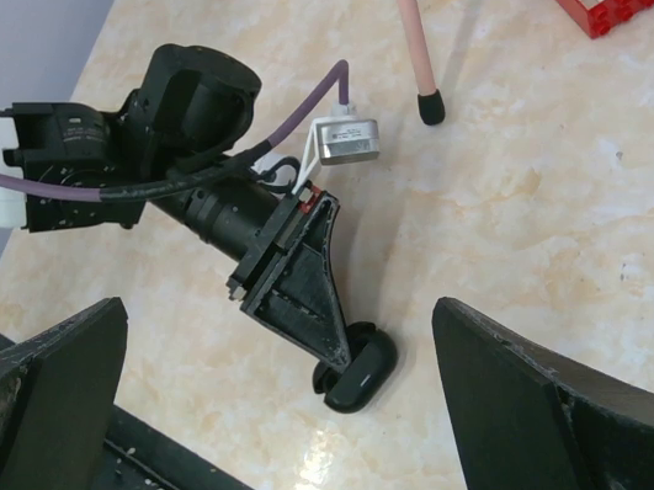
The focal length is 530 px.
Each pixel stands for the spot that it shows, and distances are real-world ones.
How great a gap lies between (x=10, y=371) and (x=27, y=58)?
2.783 feet

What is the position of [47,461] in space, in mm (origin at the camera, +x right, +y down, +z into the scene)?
(-52, 40, 96)

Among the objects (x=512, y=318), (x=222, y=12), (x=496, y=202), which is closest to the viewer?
(x=512, y=318)

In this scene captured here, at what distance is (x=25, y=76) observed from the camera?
770mm

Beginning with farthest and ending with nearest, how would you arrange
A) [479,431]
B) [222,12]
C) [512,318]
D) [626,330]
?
1. [222,12]
2. [512,318]
3. [626,330]
4. [479,431]

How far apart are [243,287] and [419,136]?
198 millimetres

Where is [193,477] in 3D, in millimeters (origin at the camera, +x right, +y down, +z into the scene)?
(-114, 198, 450)

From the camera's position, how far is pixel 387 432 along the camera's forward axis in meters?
0.381

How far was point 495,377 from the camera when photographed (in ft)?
0.351

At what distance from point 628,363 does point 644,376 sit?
0.010 meters

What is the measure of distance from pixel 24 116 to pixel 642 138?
1.310ft

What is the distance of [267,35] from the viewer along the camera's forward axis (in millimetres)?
583

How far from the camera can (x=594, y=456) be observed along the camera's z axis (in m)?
0.074

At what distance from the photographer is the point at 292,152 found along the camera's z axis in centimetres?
51.0

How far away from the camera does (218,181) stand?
1.194ft

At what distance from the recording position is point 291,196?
0.357 meters

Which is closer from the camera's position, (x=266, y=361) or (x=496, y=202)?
(x=496, y=202)

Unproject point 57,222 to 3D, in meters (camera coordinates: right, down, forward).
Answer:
(-0.171, -0.014, 0.326)

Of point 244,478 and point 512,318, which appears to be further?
point 244,478

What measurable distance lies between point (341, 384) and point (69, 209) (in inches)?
8.56

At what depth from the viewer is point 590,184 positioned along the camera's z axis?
36.6 centimetres

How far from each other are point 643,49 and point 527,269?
173mm

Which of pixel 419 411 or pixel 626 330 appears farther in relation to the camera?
pixel 419 411
